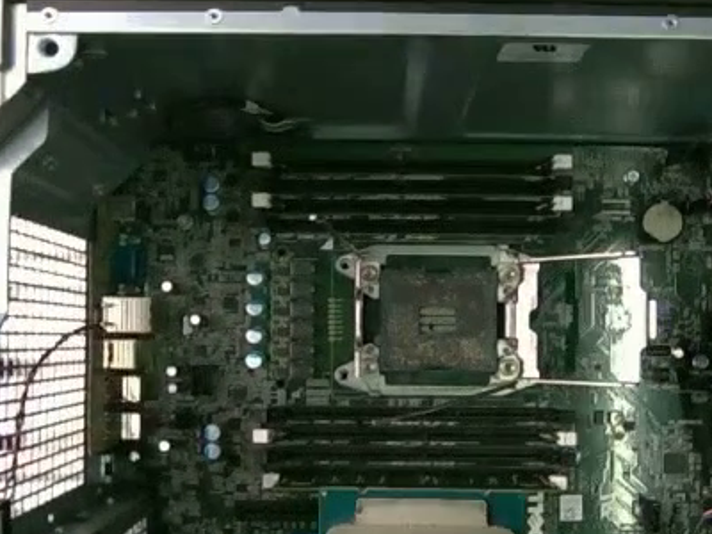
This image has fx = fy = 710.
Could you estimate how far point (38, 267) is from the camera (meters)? Maybe 0.280 m.
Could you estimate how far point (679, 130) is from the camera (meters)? Maybe 0.334 m.
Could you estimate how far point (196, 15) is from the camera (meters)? Maybe 0.220 m.
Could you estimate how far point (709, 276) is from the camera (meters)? Maybe 0.356 m.
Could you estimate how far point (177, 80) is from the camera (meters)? Maybe 0.277 m.
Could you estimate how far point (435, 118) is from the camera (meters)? Maybe 0.326 m.
